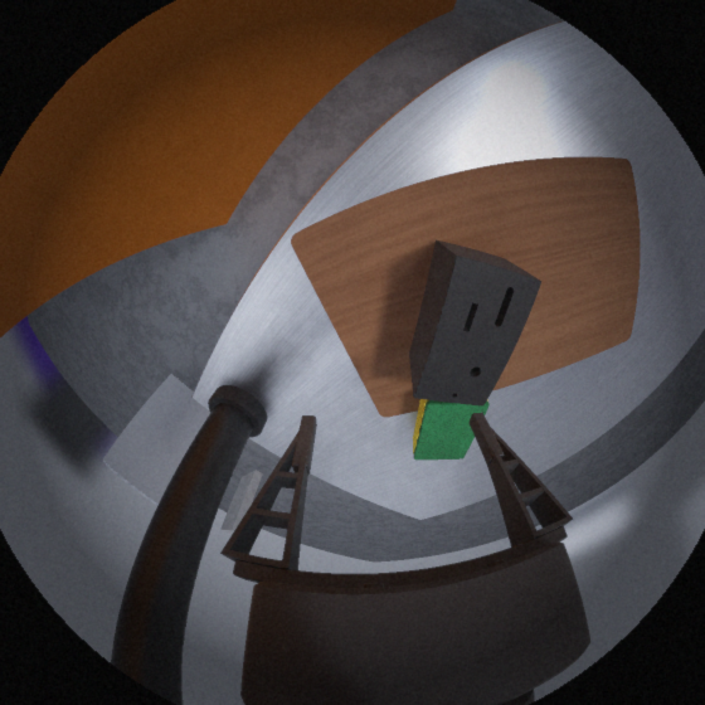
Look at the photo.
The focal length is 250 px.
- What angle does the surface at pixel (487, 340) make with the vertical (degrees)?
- 90°
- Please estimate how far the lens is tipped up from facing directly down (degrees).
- 35°
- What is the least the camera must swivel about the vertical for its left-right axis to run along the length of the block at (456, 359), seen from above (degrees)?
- 84°
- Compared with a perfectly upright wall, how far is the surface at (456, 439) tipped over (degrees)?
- 90°
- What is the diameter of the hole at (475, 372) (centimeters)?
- 0.9 cm
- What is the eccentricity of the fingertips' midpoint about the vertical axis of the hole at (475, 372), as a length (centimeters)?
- 6.2 cm
